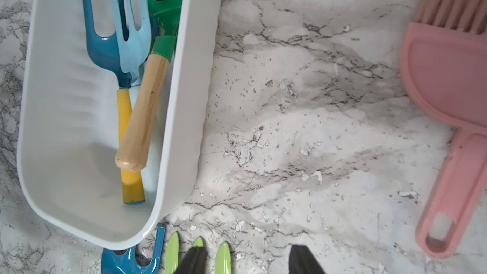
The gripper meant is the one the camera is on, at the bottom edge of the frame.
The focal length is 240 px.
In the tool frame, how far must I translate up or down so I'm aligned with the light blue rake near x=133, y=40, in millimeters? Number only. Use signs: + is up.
61

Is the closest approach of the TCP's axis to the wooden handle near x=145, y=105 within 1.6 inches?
No

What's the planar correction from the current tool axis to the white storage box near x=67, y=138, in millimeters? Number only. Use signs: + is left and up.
[180, -28]

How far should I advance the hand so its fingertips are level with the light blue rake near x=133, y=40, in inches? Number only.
6.0

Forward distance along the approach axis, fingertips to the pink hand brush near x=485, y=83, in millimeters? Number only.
82

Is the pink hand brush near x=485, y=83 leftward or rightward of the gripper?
right

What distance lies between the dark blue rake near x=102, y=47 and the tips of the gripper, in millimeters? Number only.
218

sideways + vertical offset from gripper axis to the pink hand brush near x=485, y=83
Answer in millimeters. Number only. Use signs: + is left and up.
[-152, 46]

